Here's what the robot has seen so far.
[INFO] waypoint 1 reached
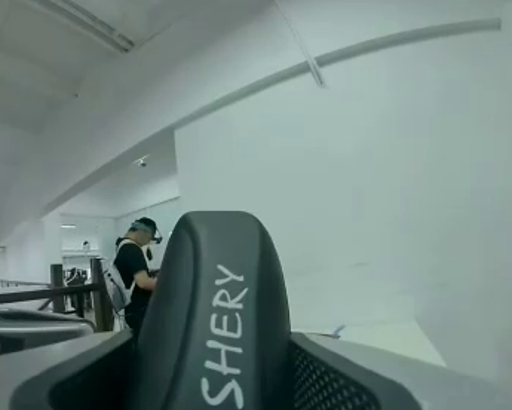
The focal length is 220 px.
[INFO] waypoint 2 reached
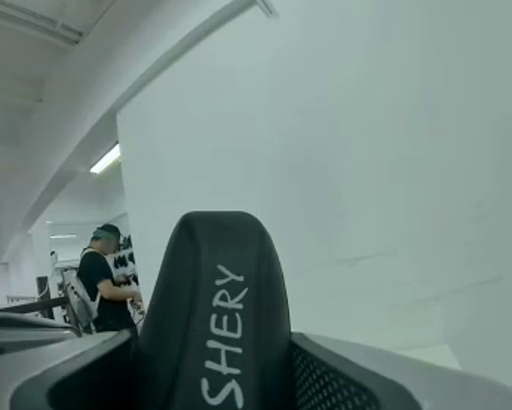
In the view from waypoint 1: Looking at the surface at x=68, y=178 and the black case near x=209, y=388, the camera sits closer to the black case near x=209, y=388.
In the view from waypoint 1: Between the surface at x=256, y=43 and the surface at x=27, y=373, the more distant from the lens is the surface at x=256, y=43.
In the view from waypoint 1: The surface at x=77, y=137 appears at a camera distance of 203 centimetres.
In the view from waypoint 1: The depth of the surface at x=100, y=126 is 184 centimetres.
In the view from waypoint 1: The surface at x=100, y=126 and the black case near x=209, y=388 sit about 248 centimetres from each other.
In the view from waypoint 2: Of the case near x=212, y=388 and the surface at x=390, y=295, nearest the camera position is the case near x=212, y=388.
